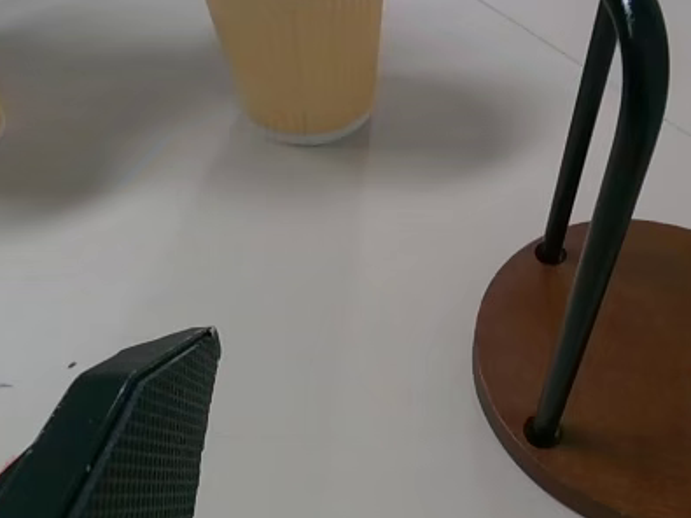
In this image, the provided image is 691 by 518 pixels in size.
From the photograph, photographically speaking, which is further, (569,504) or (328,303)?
(328,303)

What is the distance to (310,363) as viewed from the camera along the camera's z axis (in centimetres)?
20.9

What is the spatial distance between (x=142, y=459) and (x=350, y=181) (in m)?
0.200

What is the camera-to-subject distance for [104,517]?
64mm

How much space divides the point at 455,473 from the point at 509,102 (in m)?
0.173

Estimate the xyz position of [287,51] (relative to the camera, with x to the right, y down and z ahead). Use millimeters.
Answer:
(-20, -72, 243)

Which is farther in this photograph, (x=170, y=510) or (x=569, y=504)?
(x=569, y=504)

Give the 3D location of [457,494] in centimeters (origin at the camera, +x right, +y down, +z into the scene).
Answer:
(3.0, 6.3, 18.1)

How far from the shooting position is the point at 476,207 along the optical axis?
0.253 meters

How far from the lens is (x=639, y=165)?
0.112 meters

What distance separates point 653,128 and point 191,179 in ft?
0.635

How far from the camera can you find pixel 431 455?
188mm

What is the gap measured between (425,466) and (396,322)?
0.049 metres

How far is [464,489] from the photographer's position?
181mm

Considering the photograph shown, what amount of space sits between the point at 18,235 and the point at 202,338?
18.3cm

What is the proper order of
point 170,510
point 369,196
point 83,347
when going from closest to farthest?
point 170,510 < point 83,347 < point 369,196

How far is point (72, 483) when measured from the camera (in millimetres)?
62

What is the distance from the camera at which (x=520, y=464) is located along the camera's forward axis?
7.20 inches

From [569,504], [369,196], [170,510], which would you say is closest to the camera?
[170,510]

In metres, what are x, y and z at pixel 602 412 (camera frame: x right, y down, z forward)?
(0.071, 0.042, 0.185)

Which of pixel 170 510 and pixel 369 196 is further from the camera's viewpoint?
pixel 369 196

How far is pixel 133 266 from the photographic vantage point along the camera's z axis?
23.9 cm
